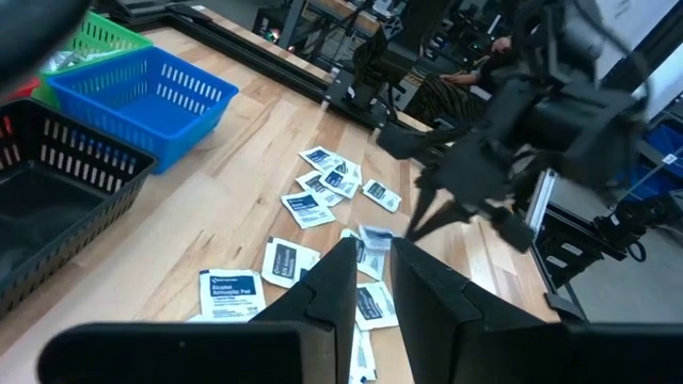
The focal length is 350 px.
For the slowest grab of the blue bin at column 141, row 95, should the gripper parked at the left or right edge of the picture be used? Return JSON. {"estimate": "right"}
Hooking the blue bin at column 141, row 95 and towing it leftward across the picture would take it which way, away from the centre or toward the centre? Return JSON. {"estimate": "away from the centre"}
If this image were split down the middle into two tiles, which tile would lack the part of the black bin at column 75, row 174, right or left? Return JSON. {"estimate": "right"}
Would the part of the black bin at column 75, row 174 survive a crop that discards the right half of the image? Return JSON. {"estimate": "yes"}
